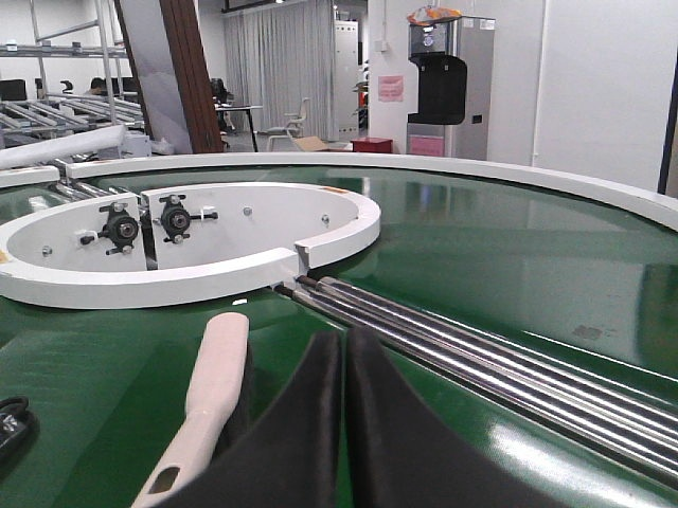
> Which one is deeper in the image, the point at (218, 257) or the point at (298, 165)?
the point at (298, 165)
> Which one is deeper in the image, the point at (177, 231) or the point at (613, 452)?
the point at (177, 231)
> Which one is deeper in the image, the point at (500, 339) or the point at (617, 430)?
the point at (500, 339)
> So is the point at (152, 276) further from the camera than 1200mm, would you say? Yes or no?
no
